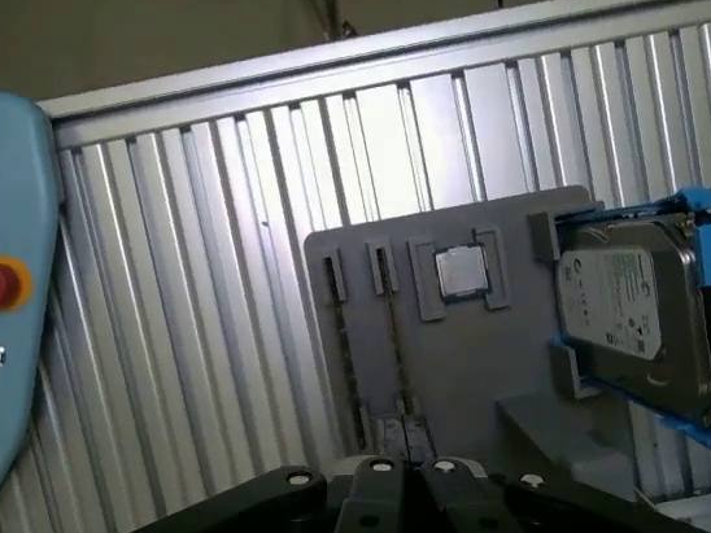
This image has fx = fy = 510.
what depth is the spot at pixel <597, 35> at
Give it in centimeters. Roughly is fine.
36cm from the camera.
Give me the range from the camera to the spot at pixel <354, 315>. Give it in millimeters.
Somewhere near 361mm.
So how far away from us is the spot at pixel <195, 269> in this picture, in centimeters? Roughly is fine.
Around 37cm.
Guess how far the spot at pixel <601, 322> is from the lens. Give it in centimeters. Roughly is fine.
The depth is 30cm.
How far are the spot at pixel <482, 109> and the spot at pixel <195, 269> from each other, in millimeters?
Roughly 234mm.
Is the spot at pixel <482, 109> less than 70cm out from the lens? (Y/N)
Y
